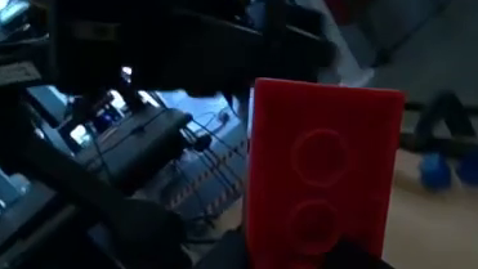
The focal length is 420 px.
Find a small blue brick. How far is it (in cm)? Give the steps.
Position in the image: (434, 170)
Edges: (433, 153), (437, 190)
Size in pixels = √((437 − 433)² + (190 − 153)²) = 37 px
True size ≈ 4.5 cm
Distance = focal length × true size ÷ size in pixels = 420 × 4.5 ÷ 37 = 51.1 cm
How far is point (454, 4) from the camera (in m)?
3.164
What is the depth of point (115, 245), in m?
0.550
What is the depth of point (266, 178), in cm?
9.0
